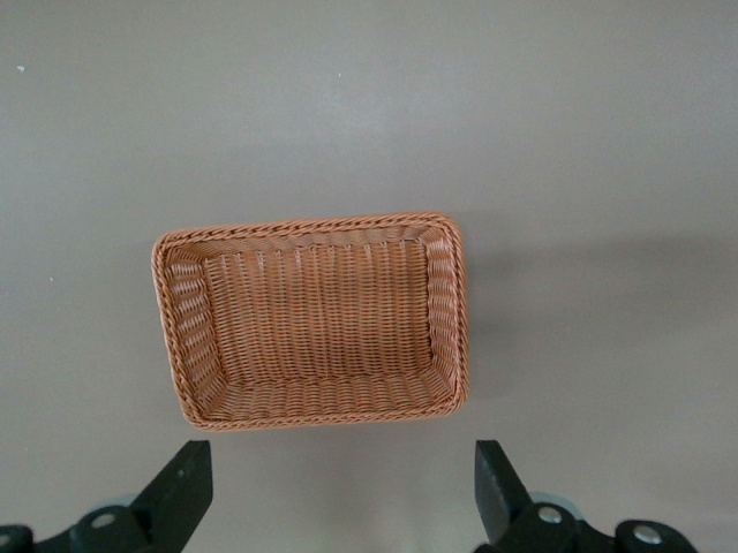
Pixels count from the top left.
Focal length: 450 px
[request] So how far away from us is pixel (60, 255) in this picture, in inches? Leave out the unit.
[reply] 21.6
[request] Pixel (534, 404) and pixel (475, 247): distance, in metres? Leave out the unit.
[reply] 0.230
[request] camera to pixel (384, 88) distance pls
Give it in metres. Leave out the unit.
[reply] 0.510
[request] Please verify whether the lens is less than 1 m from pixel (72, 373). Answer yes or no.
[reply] yes
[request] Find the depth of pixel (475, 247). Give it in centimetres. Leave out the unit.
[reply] 54.9
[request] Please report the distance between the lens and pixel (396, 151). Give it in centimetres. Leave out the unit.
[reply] 52.4
